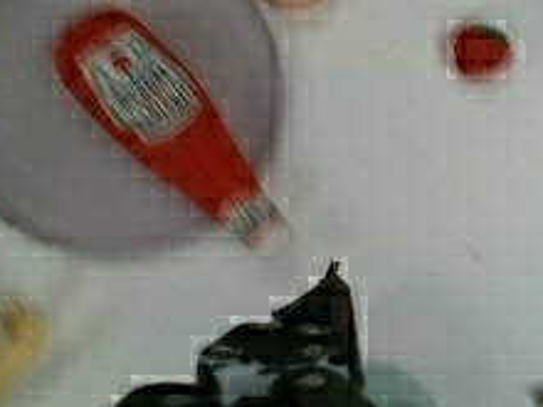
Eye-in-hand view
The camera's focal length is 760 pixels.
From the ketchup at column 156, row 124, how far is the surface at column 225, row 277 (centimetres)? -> 12.7 cm
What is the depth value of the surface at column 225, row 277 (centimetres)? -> 57.6 cm
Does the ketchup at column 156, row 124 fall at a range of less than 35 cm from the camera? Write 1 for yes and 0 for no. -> 0
